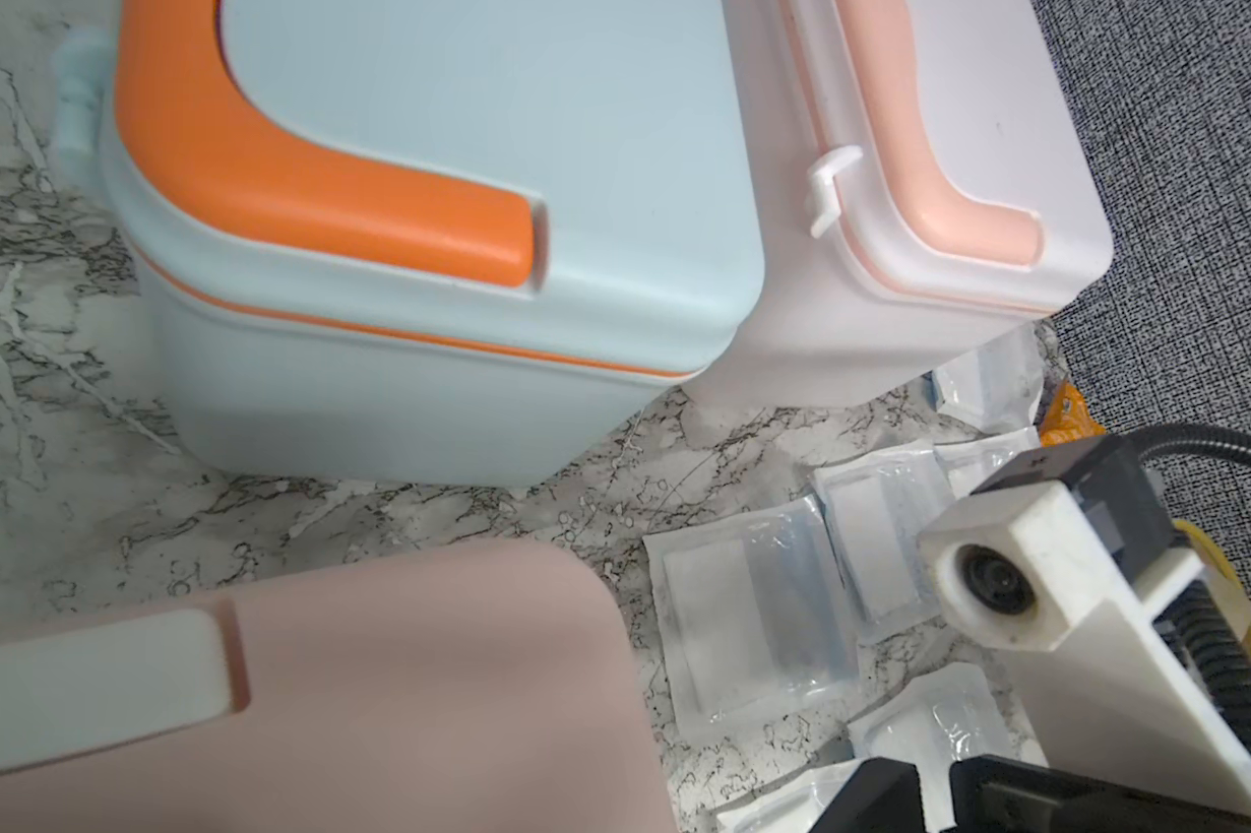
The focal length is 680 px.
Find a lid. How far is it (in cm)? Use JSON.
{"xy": [419, 87], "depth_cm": 14.1}
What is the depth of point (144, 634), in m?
0.097
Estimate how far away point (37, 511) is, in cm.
21.5
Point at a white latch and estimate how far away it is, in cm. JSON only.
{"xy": [825, 205], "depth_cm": 25.0}
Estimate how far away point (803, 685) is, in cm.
35.0
